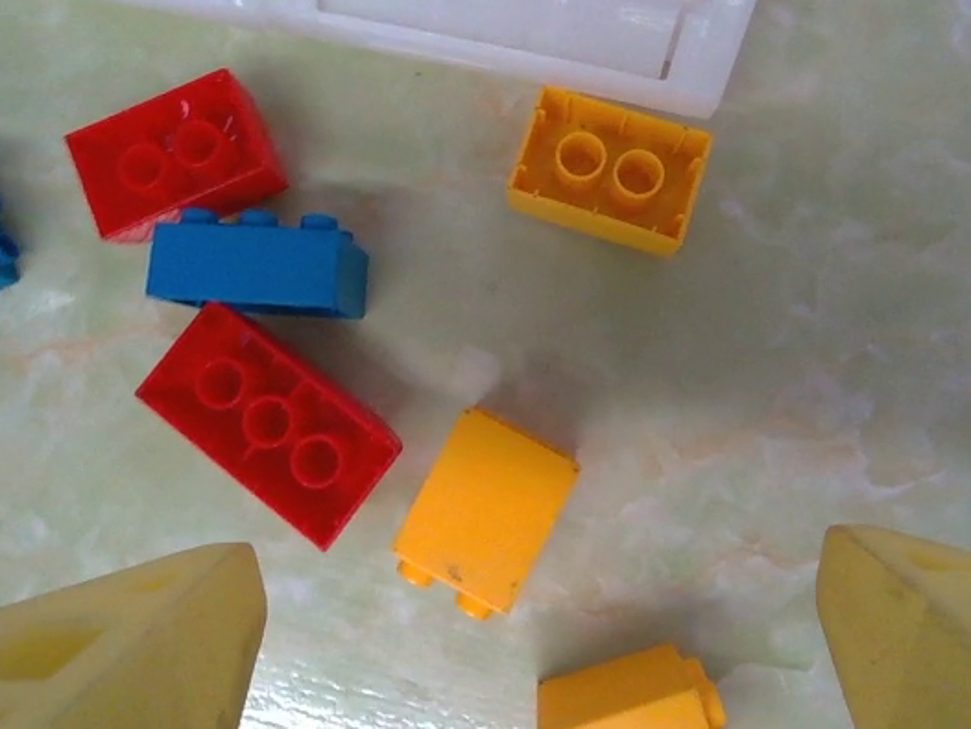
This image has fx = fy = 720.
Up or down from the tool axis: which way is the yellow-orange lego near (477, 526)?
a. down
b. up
a.
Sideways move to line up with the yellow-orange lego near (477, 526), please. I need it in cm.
Left: 1.3cm.
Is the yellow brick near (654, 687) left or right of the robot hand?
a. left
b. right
b.
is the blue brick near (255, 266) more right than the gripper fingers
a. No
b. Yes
a.
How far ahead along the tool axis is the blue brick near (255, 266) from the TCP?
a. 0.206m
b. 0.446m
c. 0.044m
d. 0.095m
d.
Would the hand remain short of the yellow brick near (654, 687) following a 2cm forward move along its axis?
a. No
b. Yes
b.
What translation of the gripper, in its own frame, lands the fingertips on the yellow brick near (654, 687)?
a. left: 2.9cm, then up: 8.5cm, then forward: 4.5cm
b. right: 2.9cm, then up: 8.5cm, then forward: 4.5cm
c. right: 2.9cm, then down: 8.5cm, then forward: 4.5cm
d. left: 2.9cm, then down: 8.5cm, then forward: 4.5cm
c.
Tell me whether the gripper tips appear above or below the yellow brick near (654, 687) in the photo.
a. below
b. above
b.
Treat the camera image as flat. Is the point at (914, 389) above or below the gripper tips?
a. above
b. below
a.
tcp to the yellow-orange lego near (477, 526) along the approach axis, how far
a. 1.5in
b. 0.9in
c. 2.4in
c.
